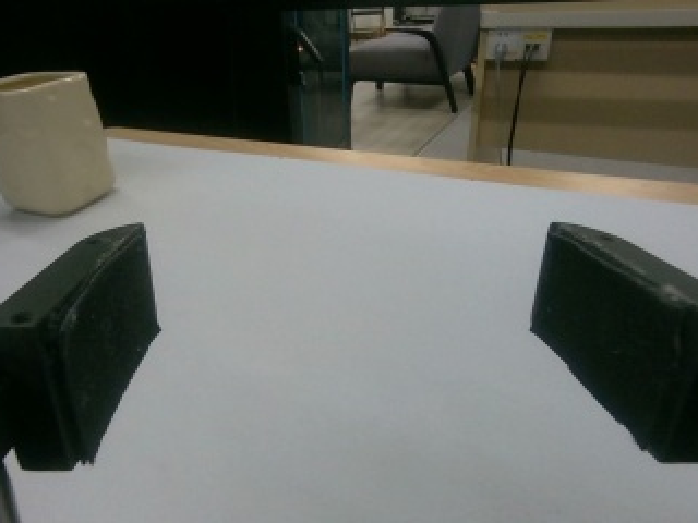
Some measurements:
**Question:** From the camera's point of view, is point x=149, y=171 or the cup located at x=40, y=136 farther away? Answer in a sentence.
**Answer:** Point x=149, y=171 is further.

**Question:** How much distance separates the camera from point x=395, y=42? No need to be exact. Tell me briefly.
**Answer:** Looks like 124 inches.

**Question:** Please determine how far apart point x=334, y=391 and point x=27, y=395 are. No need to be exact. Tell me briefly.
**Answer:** Roughly 7 inches in a straight line.

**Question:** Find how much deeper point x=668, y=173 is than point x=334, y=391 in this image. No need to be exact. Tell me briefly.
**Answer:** Looks like 49 inches.

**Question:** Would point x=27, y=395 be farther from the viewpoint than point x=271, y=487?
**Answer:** No

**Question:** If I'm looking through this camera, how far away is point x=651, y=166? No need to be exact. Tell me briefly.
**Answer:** Estimated at 58 inches.

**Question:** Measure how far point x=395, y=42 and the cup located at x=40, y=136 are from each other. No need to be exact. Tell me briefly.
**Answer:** Estimated: 124 inches.

